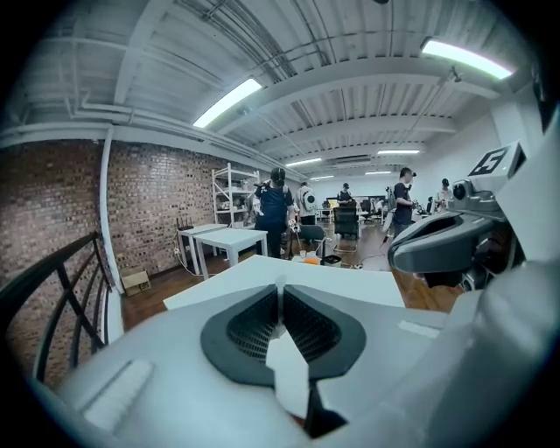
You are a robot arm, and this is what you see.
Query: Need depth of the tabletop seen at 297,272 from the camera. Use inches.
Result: roughly 24.6 inches
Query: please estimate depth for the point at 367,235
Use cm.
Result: roughly 398.6 centimetres
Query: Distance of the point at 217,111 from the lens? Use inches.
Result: roughly 52.8 inches
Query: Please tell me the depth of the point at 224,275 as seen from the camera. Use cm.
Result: roughly 61.5 centimetres
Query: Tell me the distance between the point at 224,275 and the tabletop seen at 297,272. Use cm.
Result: roughly 36.9 centimetres
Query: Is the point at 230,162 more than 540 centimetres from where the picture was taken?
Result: nope
